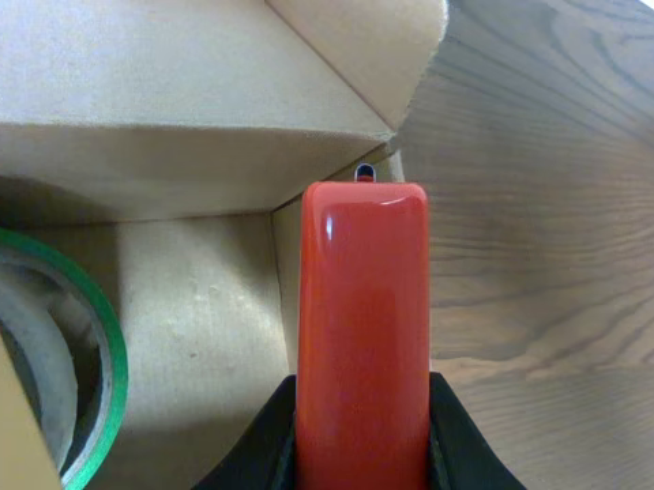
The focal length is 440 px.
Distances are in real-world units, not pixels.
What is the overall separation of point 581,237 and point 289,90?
0.286 metres

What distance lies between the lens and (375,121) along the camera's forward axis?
0.131 metres

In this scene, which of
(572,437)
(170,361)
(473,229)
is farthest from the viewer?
(572,437)

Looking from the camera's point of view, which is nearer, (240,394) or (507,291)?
(240,394)

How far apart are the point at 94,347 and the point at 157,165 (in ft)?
0.184

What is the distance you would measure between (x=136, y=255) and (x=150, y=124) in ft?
0.320

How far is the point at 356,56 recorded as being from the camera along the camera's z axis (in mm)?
145

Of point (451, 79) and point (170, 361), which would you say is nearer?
point (170, 361)

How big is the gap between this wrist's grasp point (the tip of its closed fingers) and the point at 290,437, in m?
0.025

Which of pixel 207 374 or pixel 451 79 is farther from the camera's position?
pixel 451 79

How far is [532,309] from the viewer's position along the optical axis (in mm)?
291

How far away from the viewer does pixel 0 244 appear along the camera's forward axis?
0.115 meters

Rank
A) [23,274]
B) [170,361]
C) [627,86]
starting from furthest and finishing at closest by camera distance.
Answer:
[627,86] > [170,361] > [23,274]

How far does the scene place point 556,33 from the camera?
1.123 feet

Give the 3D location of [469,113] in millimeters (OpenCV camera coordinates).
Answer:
(94, -86, 285)

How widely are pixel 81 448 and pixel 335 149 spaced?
0.110 metres

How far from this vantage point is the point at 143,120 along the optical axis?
99 millimetres

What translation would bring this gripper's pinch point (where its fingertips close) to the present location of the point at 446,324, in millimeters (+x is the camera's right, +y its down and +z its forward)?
(65, 13, 160)

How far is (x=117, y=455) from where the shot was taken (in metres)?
0.173

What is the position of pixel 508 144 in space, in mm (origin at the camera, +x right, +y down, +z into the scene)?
(127, -70, 300)

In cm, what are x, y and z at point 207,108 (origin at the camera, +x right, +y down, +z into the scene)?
(-2.9, -3.3, 11.0)

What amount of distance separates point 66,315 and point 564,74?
14.70 inches

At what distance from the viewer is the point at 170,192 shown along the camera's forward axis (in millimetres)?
153

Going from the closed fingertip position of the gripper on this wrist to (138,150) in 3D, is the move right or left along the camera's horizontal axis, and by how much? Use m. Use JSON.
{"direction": "left", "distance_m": 0.051}

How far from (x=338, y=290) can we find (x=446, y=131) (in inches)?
9.08

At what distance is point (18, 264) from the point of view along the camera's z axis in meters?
0.116

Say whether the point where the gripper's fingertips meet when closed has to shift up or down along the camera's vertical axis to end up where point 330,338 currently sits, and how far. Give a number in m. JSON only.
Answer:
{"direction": "up", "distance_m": 0.019}
